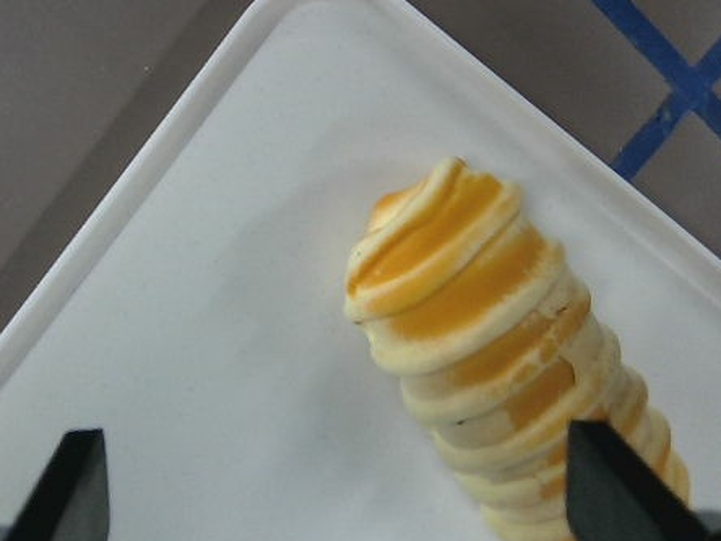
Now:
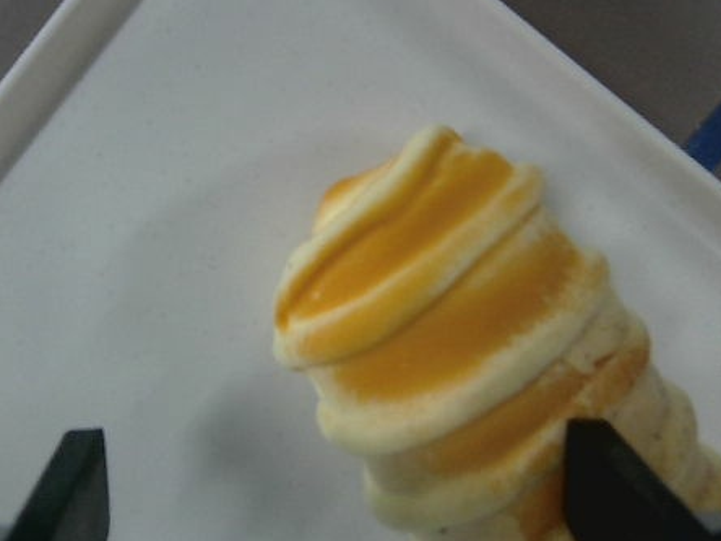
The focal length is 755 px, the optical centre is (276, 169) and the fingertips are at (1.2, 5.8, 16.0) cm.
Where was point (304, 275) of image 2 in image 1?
[369, 259]
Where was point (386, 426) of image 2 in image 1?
[424, 354]
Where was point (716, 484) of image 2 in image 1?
[633, 389]
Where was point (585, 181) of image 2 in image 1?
[545, 188]
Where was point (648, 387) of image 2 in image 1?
[590, 327]
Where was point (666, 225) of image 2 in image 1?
[600, 218]
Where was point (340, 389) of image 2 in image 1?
[392, 332]
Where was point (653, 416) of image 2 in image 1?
[593, 346]
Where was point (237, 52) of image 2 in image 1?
[309, 105]
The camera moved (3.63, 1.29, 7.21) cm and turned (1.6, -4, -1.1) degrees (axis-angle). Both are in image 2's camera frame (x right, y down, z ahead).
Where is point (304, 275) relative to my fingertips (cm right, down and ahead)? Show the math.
Match in image 1: (369, 259)
Lens distortion: small
Corrected for the turn = (369, 259) rotated by (-1.6, 4, 1.1) degrees = (422, 284)
Shift in x = 422 - 304 = 118 px
Pixels from centre = 422 - 276 = 146 px
Depth = (focal length × move right - pixels from centre × move ahead) / shift = (755 × 3.63 - 146 × 7.21) / 118 = (2740.65 - 1052.66) / 118 = 1687.99 / 118 = 14.3 cm
Right of the camera = (x - centre x) × depth / focal length = (304 - 276) × 14.3 / 755 = 0.5 cm
Down from the camera = (y - centre y) × depth / focal length = (275 - 169) × 14.3 / 755 = 2.0 cm
Offset = (right, down, depth) - fingertips = (0.5, 2.0, 14.3) - (1.2, 5.8, 16.0) = (-0.7, -3.8, -1.7) cm
If I closed now, would that point be between the fingertips? no
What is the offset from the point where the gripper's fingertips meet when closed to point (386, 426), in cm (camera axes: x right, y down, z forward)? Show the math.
Match in image 1: (424, 354)
Lens distortion: small
Corrected for the turn = (424, 354) rotated by (-1.6, 4, 1.1) degrees = (477, 383)
Shift in x = 477 - 386 = 91 px
Pixels from centre = 477 - 276 = 201 px
Depth = (focal length × move right - pixels from centre × move ahead) / shift = (755 × 3.63 - 201 × 7.21) / 91 = (2740.65 - 1449.21) / 91 = 1291.44 / 91 = 14.2 cm
Right of the camera = (x - centre x) × depth / focal length = (386 - 276) × 14.2 / 755 = 2.1 cm
Down from the camera = (y - centre y) × depth / focal length = (426 - 169) × 14.2 / 755 = 4.8 cm
Offset = (right, down, depth) - fingertips = (2.1, 4.8, 14.2) - (1.2, 5.8, 16.0) = (0.9, -1.0, -1.8) cm
If I closed now, would that point be between the fingertips? maybe
